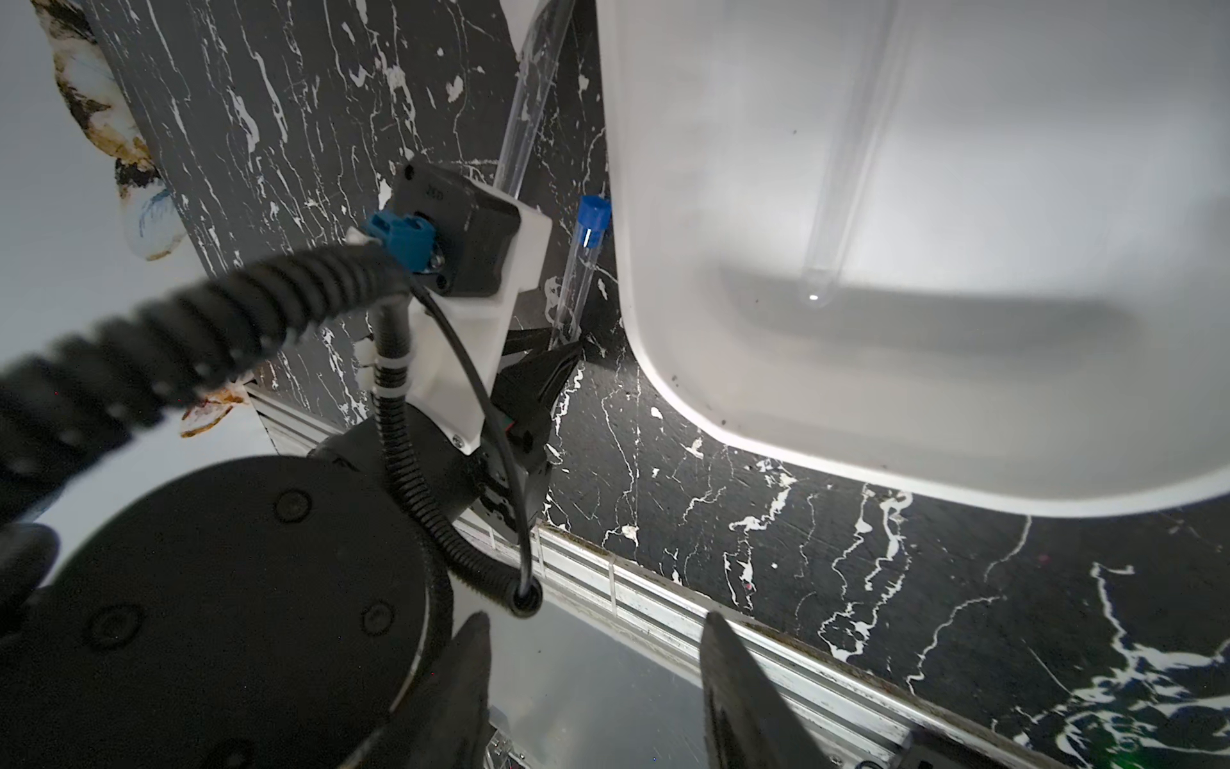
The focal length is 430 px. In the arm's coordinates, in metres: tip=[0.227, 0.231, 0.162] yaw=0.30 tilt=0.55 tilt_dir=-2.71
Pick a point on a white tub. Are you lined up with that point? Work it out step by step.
White tub: at (664, 373)
Going straight down, the gripper lands at: (723, 426)
Gap right in the picture ≈ -0.025 m
Gap up in the picture ≈ 0.013 m
Picture right, in the arm's axes = (cos(yaw), sin(yaw)) = (cos(0.30), sin(0.30)) = (0.955, 0.296)
Picture up, in the arm's axes = (-sin(yaw), cos(yaw)) = (-0.296, 0.955)
Move = gap right × picture right + gap up × picture up = -0.025 × (0.955, 0.296) + 0.013 × (-0.296, 0.955) = (-0.028, 0.005) m
Goal = tip + move = (0.227, 0.231) + (-0.028, 0.005) = (0.199, 0.236) m
Length of the move = √((-0.028)² + 0.005²) = 0.028 m
Lined up (within 0.02 m)? 0.028 ≥ 0.02, so no
